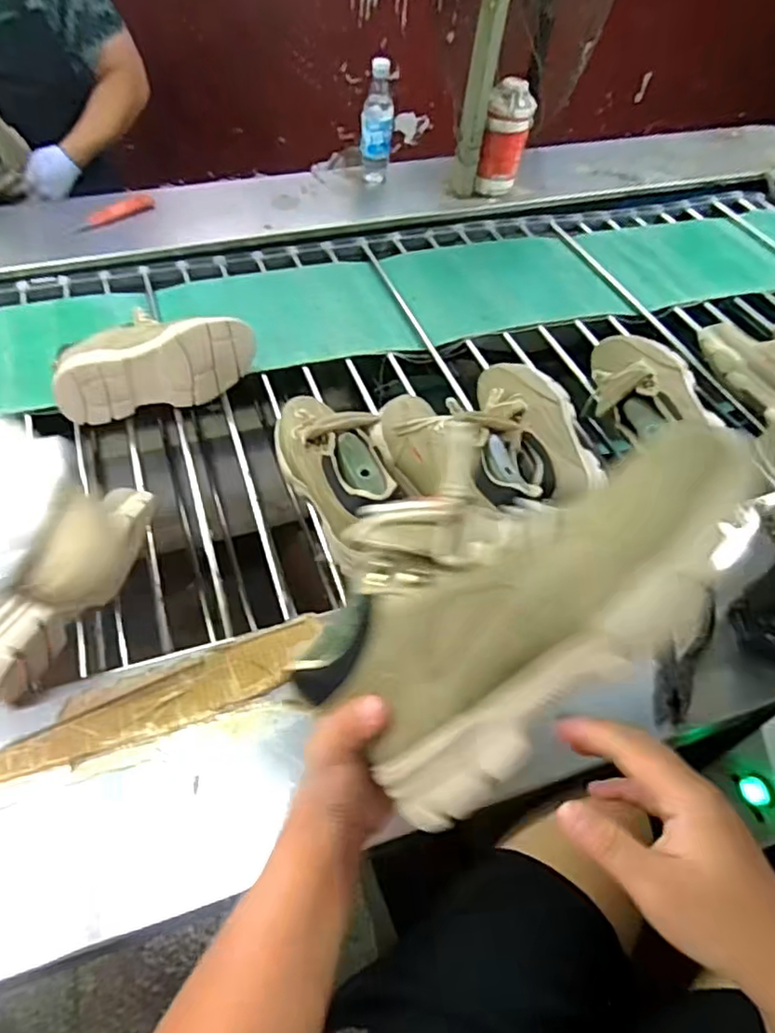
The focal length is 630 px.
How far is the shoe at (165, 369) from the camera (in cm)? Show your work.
Opposite edges: (51, 382), (255, 341)
Real size across the view ≈ 30.6 cm
Apparent size = √((255 − 51)² + (382 − 341)²) = 208 px
Depth = focal length × real size / apparent size = 630 × 30.6 / 208 = 92.7 cm
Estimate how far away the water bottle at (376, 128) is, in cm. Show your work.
Opposite edges: (381, 56), (374, 184)
Real size across the view ≈ 26.5 cm
Apparent size = √((381 − 374)² + (184 − 56)²) = 128 px
Depth = focal length × real size / apparent size = 630 × 26.5 / 128 = 130.4 cm
